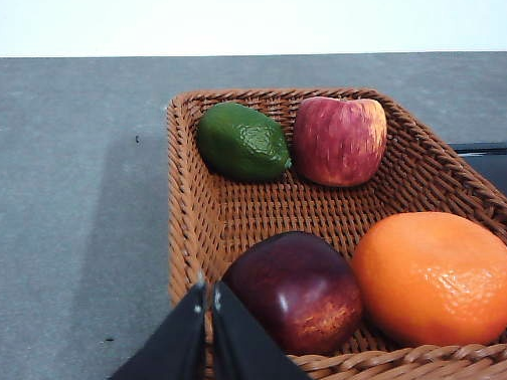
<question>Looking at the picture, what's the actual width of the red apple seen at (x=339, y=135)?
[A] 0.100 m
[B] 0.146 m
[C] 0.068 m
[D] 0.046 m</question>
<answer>C</answer>
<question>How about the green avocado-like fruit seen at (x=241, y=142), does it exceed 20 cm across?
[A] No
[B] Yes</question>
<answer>A</answer>
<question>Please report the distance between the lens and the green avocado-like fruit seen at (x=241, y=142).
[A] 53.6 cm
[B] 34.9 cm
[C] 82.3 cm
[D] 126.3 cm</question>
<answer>B</answer>
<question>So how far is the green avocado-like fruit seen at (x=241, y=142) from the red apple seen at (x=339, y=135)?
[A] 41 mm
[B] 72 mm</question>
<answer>B</answer>
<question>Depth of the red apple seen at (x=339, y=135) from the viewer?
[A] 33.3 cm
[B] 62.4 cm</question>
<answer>A</answer>
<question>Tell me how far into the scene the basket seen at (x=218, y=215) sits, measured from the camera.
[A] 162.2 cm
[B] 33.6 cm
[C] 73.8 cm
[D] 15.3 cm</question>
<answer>B</answer>
